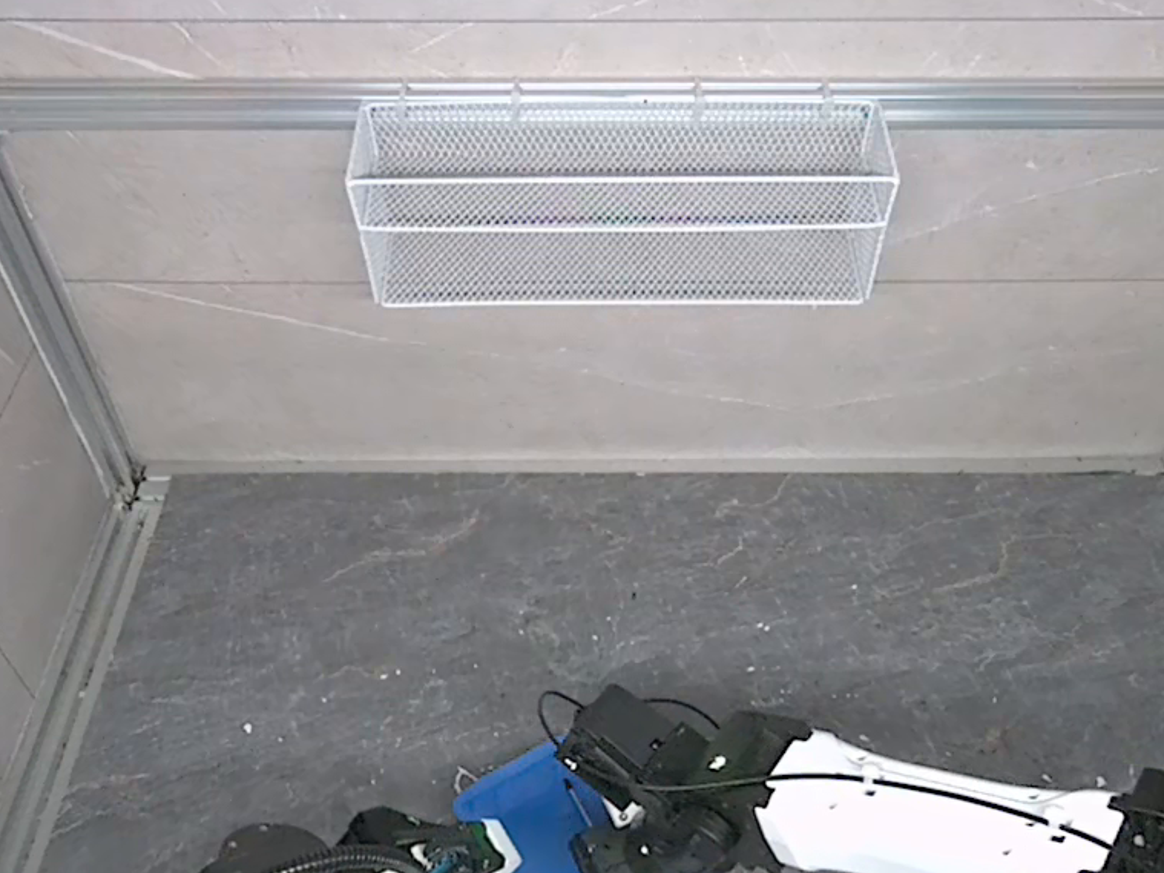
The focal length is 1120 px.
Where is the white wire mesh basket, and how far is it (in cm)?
(767, 217), 95.9 cm
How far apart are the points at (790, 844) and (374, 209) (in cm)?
60.7
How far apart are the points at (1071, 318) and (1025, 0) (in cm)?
34.2
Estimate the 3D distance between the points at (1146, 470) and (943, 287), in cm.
37.2
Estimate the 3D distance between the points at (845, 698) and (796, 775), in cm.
46.0
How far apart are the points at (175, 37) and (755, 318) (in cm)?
58.4
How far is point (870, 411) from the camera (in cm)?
121.5
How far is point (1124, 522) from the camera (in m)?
1.20
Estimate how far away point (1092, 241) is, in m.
1.06
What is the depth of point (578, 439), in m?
1.25
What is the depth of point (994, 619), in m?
1.11
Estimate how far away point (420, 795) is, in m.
0.99
